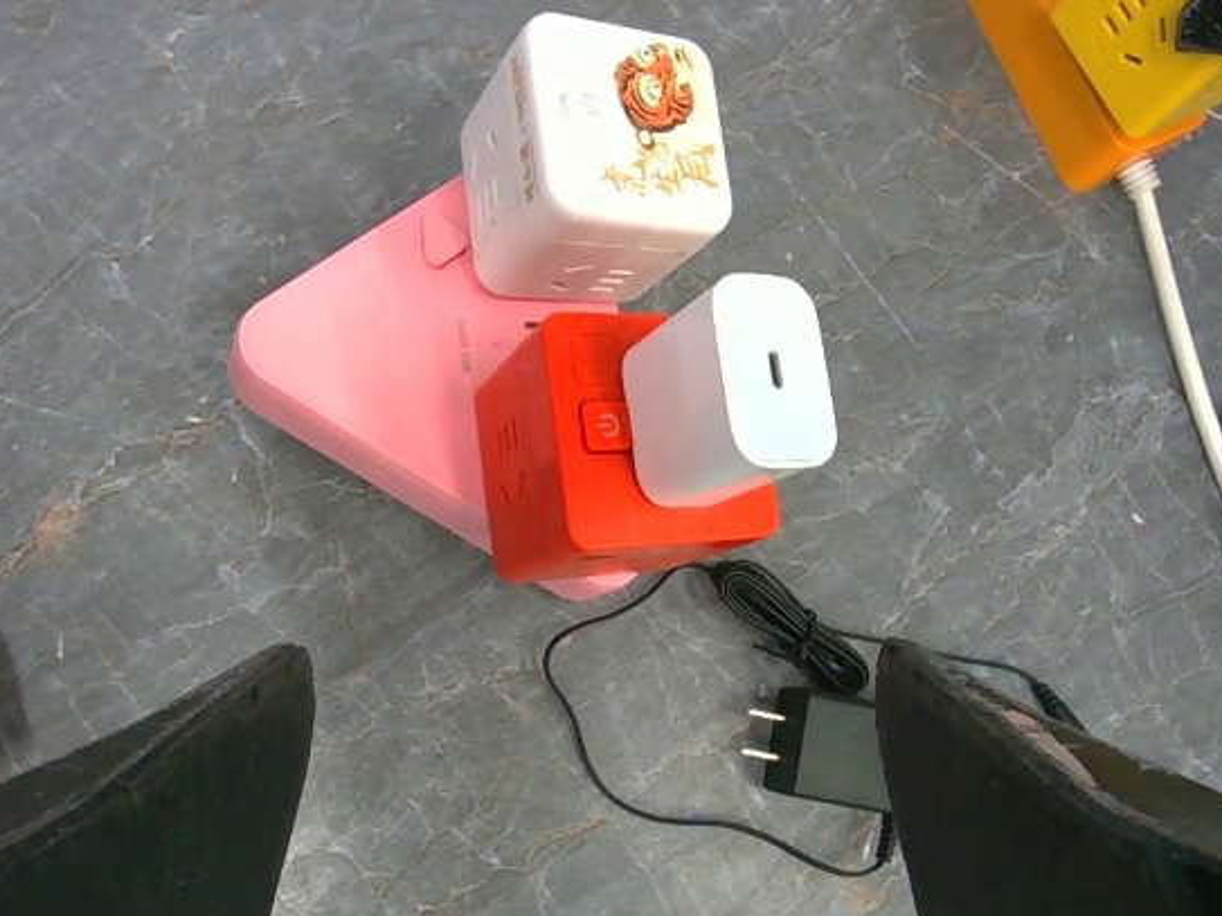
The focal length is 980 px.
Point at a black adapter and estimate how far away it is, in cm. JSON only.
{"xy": [822, 748], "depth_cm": 30.6}
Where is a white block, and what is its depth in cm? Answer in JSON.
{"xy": [590, 133], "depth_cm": 24.5}
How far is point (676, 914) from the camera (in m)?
0.314
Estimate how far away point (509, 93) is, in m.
0.252
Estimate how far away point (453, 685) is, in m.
0.309
